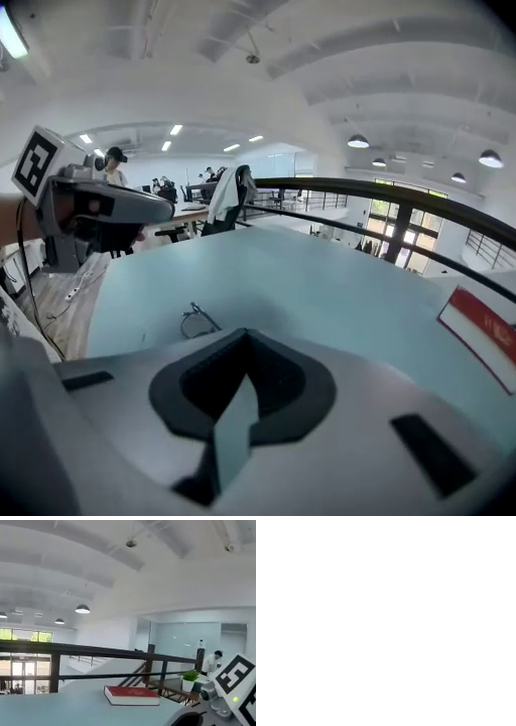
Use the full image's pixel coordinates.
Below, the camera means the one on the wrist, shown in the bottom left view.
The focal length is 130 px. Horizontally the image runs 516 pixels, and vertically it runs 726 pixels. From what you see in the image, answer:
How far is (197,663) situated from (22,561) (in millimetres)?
5520

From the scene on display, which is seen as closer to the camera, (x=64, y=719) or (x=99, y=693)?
(x=64, y=719)

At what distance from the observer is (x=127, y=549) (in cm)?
401.9

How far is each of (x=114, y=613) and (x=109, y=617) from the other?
251mm

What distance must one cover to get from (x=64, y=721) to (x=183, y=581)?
4231 mm

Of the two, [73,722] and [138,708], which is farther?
[138,708]

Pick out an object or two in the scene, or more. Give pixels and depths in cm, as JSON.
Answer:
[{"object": "dark railing", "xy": [52, 648], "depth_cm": 73.1}]

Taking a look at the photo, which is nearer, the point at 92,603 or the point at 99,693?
the point at 99,693

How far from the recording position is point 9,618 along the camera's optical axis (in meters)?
4.767

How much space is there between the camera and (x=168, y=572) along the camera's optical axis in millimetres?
4201

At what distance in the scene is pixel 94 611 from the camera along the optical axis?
245.10 inches

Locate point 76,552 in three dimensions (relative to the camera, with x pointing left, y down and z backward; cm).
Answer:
(140.2, -224.4, -387.4)

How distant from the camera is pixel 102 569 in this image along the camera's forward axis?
485.9cm

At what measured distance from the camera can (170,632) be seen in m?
5.858

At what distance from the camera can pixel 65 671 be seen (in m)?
5.650

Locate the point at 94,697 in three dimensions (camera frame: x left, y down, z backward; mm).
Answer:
(164, 386, -603)

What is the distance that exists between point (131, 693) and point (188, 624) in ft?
18.028

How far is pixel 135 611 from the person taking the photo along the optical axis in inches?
191.48
